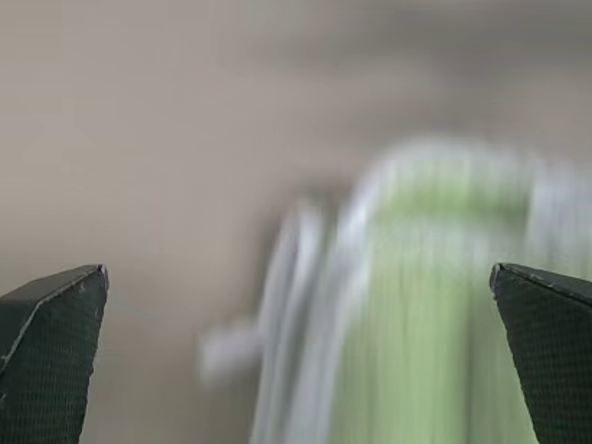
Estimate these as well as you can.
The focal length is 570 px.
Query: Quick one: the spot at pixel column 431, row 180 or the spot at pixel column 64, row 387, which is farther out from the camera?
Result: Between the spot at pixel column 64, row 387 and the spot at pixel column 431, row 180, the greater distance from the camera belongs to the spot at pixel column 431, row 180.
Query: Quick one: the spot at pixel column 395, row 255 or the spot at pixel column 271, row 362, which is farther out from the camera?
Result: Between the spot at pixel column 271, row 362 and the spot at pixel column 395, row 255, the greater distance from the camera belongs to the spot at pixel column 395, row 255.
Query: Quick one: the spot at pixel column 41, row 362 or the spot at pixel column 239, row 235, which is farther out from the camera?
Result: Between the spot at pixel column 239, row 235 and the spot at pixel column 41, row 362, the greater distance from the camera belongs to the spot at pixel column 239, row 235.
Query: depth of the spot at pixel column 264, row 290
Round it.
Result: The spot at pixel column 264, row 290 is at a depth of 0.22 meters.
